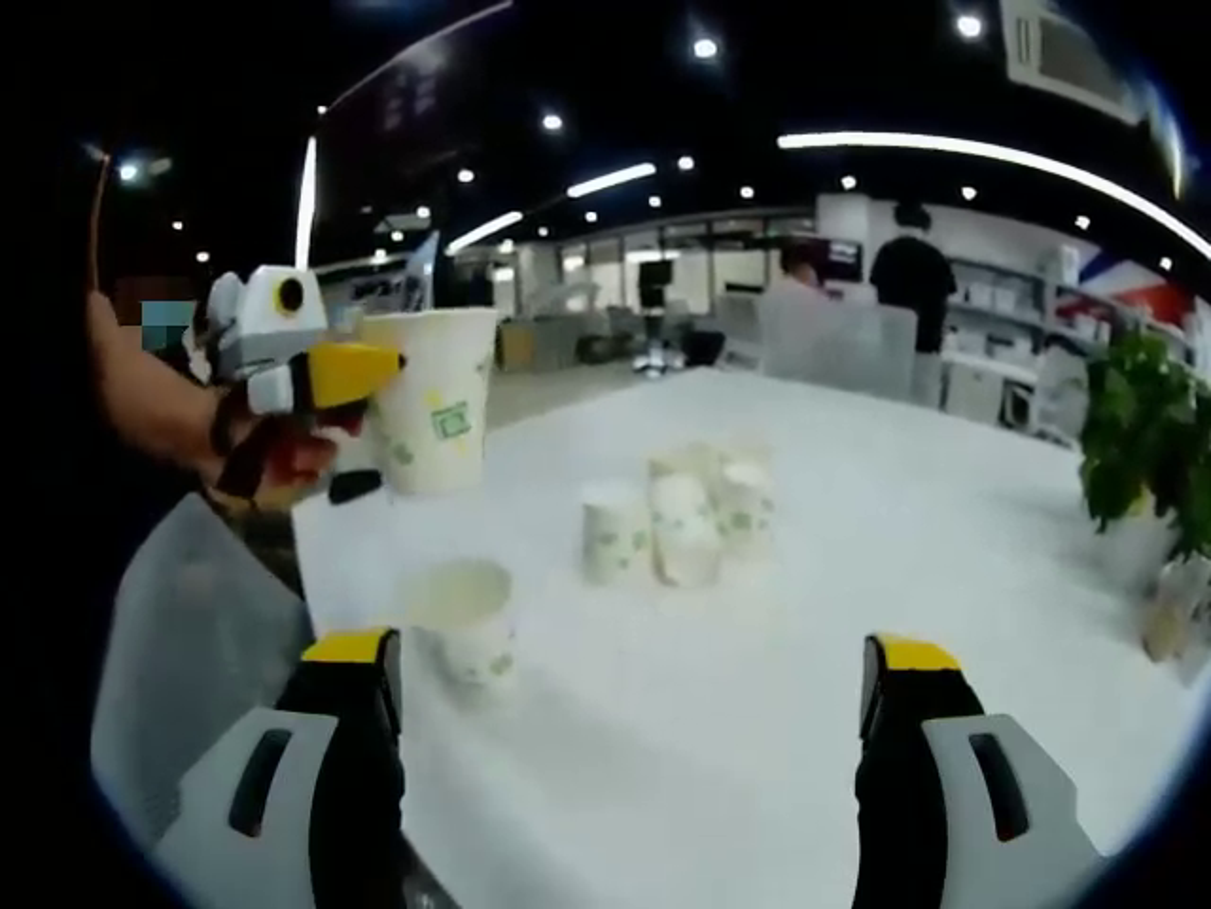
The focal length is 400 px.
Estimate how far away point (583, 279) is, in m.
5.471
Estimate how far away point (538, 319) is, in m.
5.143
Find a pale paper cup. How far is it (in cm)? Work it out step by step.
Pixel: (684, 516)
Edges: (680, 475), (691, 586)
Span in the image = sqrt((691 - 680)**2 + (586 - 475)**2) = 112 px
Actual span ~ 10.4 cm
Distance from the camera = focal length * actual span / span in the image = 400 * 10.4 / 112 = 37.1 cm
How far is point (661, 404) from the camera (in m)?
0.884
